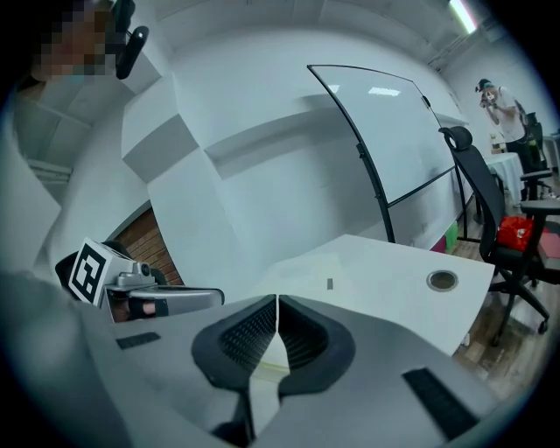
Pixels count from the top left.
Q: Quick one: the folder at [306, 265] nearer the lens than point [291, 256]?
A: Yes.
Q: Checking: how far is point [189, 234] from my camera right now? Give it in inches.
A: 23.0 in.
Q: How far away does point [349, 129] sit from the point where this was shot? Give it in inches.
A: 30.1 in.
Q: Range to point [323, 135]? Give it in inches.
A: 29.8 in.
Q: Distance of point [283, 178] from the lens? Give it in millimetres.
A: 768 mm.
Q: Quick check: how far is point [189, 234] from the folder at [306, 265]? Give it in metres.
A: 0.576 m.
